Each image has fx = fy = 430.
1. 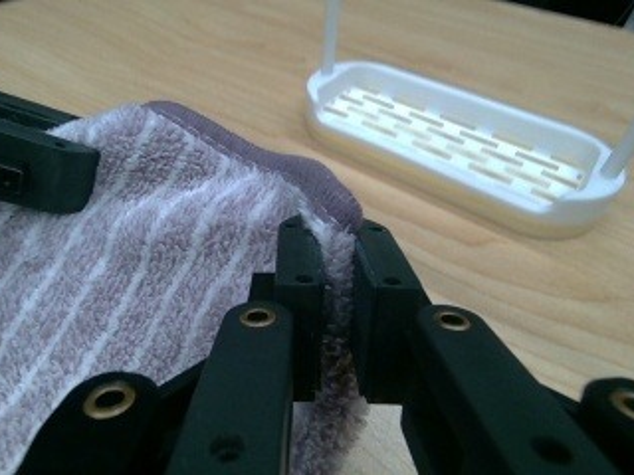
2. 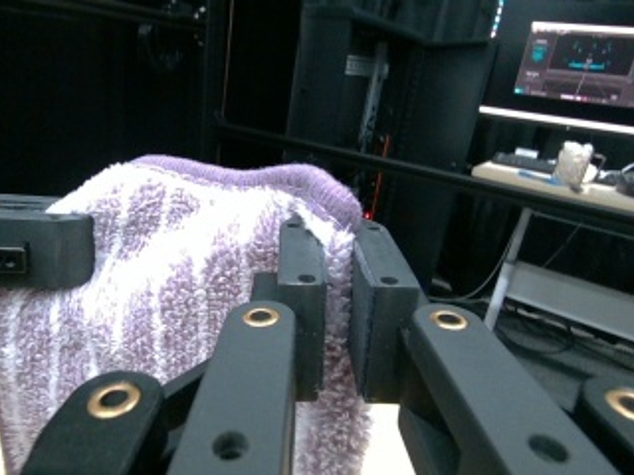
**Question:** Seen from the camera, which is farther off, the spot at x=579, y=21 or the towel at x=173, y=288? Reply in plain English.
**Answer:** Probably the spot at x=579, y=21.

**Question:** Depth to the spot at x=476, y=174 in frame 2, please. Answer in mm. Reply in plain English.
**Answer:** Close to 1238 mm.

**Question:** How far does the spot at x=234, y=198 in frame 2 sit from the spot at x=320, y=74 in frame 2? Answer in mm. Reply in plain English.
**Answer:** About 1446 mm, straight-line.

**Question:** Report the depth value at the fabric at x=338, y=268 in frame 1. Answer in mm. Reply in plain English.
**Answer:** Around 97 mm.

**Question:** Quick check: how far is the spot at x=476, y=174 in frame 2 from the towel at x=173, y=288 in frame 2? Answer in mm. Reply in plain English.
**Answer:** Somewhere around 1238 mm.

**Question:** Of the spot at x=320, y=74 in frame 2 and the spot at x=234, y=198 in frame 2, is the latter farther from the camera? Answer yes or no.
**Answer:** No

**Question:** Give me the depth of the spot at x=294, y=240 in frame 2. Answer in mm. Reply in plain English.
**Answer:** 97 mm from the camera.

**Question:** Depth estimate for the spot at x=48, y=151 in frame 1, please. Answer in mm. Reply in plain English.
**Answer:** Roughly 105 mm from the viewpoint.

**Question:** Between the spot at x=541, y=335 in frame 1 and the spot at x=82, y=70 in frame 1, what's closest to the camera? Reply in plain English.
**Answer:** The spot at x=541, y=335 in frame 1, it seems.

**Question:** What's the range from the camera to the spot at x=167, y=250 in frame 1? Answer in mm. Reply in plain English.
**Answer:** Estimated at 115 mm.

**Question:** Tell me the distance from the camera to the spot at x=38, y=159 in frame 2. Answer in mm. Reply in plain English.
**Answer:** It's 1132 mm away.

